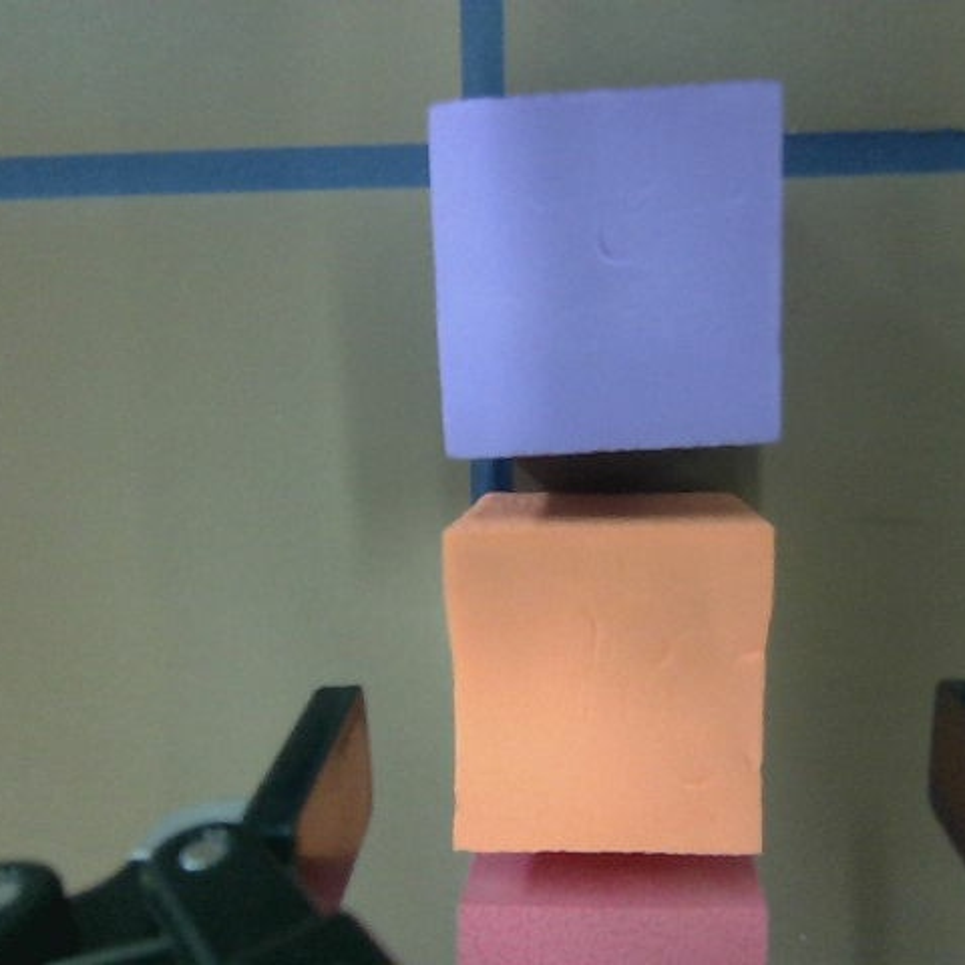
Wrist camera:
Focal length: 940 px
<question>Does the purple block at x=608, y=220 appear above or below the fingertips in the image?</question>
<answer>above</answer>
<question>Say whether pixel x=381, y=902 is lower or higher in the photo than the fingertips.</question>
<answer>lower</answer>
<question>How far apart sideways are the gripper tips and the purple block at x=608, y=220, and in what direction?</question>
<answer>left: 0.3 inches</answer>
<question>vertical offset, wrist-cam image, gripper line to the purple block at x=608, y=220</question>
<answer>up: 3.2 inches</answer>
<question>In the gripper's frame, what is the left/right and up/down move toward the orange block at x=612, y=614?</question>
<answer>left: 0.2 inches, then up: 0.5 inches</answer>
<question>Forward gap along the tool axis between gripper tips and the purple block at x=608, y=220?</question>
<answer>about 0.7 inches</answer>
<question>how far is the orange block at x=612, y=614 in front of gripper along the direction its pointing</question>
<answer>about 0.5 inches</answer>
